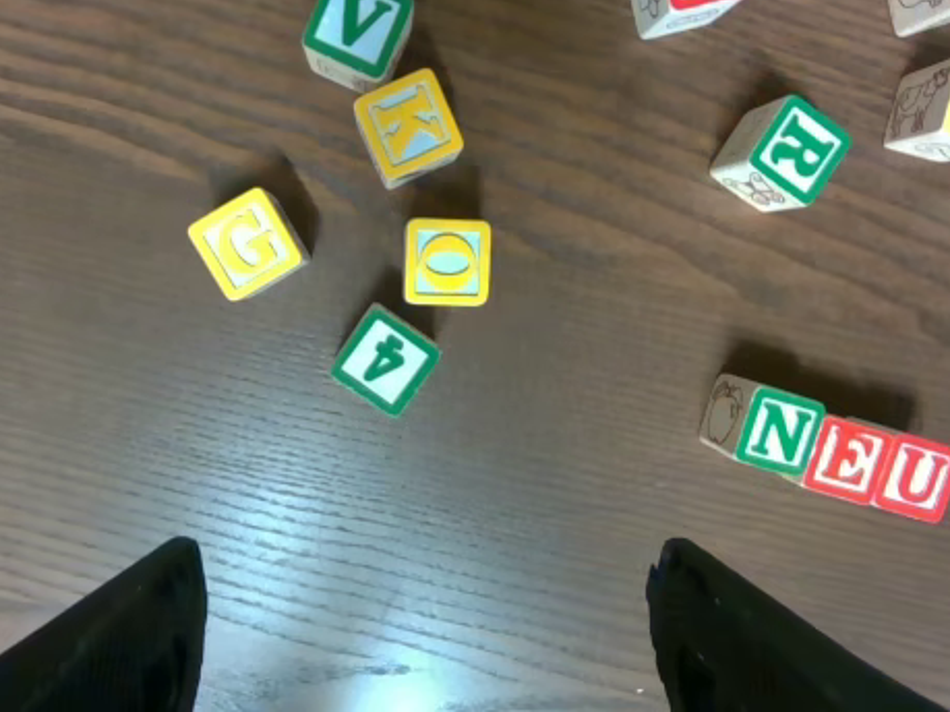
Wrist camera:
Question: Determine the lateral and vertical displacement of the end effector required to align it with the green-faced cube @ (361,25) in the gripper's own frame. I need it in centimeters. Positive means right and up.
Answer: -2.0, 6.8

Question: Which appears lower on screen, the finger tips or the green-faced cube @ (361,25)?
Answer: the finger tips

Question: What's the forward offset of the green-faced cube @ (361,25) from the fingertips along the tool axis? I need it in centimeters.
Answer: 18.0

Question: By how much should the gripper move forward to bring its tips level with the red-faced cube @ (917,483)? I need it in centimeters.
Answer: 13.7

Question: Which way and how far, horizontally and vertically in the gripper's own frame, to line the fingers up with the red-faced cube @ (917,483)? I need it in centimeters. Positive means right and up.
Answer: 19.2, -9.1

